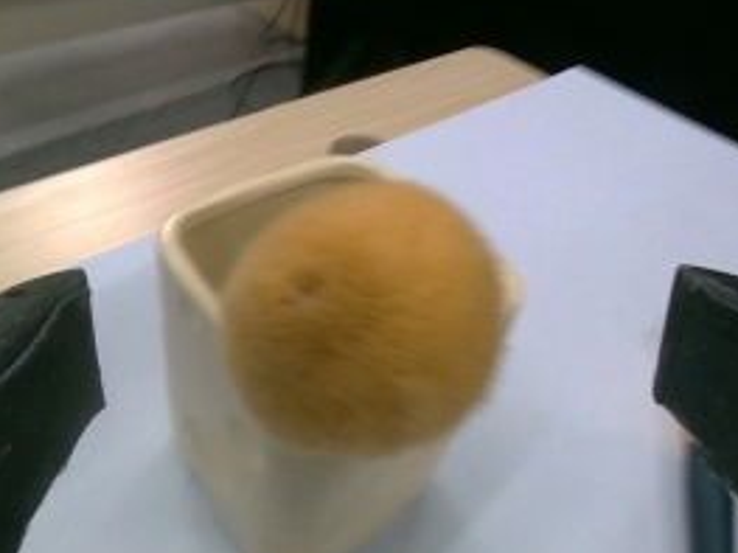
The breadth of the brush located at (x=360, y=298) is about 0.04 m.
